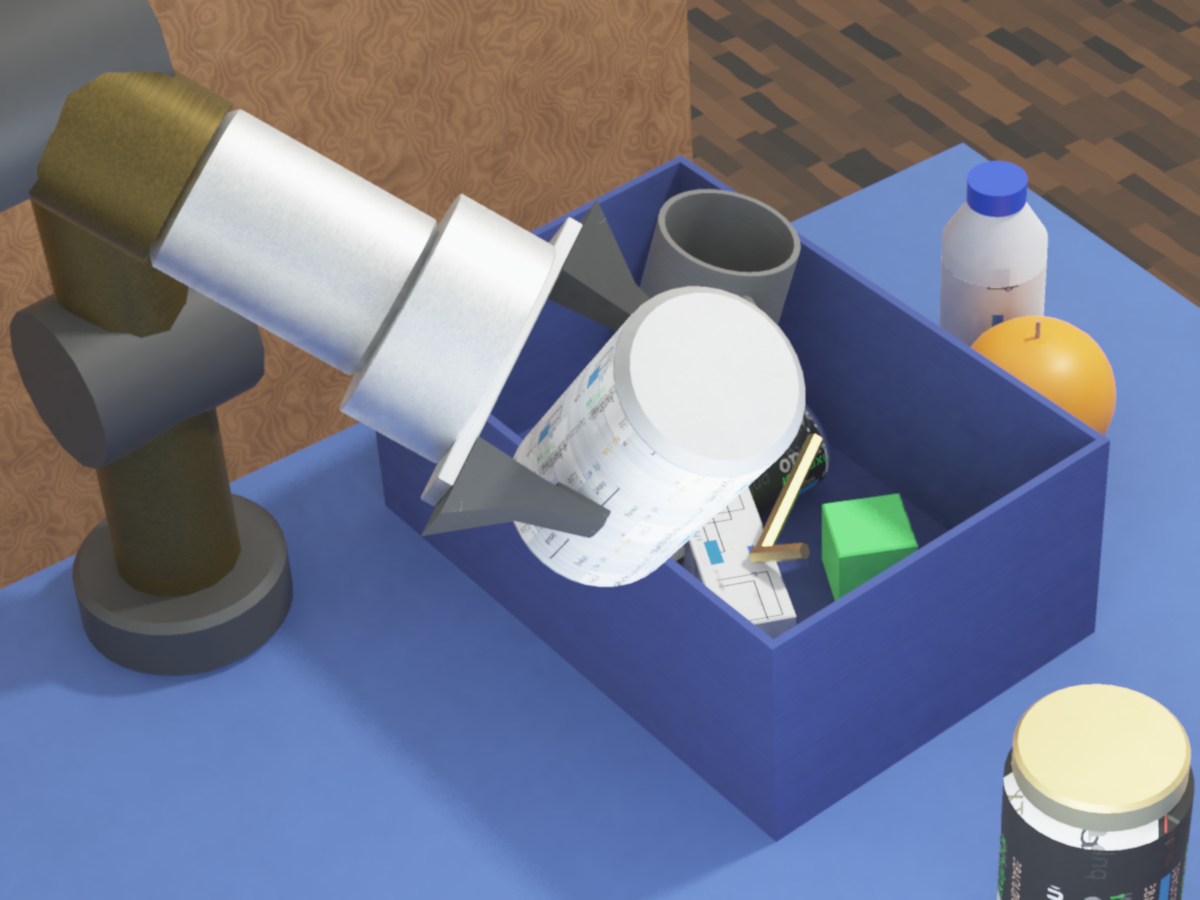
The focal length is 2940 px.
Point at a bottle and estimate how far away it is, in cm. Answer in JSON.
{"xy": [992, 255], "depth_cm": 147.4}
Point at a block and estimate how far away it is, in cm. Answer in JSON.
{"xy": [863, 540], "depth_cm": 139.0}
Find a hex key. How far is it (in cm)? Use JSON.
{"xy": [782, 509], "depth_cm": 138.3}
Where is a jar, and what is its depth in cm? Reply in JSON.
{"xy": [1096, 799], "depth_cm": 113.2}
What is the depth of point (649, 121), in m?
1.969
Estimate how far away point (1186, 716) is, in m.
1.349
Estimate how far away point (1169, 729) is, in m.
1.158
